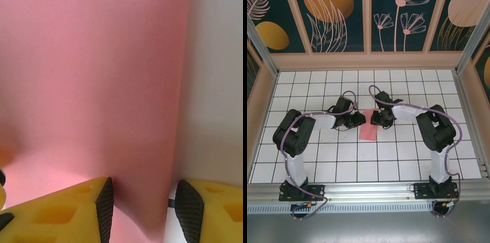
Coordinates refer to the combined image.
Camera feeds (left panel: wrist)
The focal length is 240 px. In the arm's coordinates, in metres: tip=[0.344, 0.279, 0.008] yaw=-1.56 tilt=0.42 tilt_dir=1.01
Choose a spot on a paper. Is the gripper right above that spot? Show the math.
Paper: at (84, 61)
Spot straight below the gripper: (149, 188)
Gap right in the picture ≈ -0.022 m
Gap up in the picture ≈ 0.049 m
Picture right, in the arm's axes = (cos(yaw), sin(yaw)) = (cos(-1.56), sin(-1.56)) = (0.011, -1.000)
Picture up, in the arm's axes = (-sin(yaw), cos(yaw)) = (1.000, 0.011)
Move = gap right × picture right + gap up × picture up = -0.022 × (0.011, -1.000) + 0.049 × (1.000, 0.011) = (0.049, 0.023) m
Target = tip + move = (0.344, 0.279) + (0.049, 0.023) = (0.393, 0.302) m
Length of the move = √(0.049² + 0.023²) = 0.054 m
Lined up (within 0.02 m)? 0.054 ≥ 0.02, so no
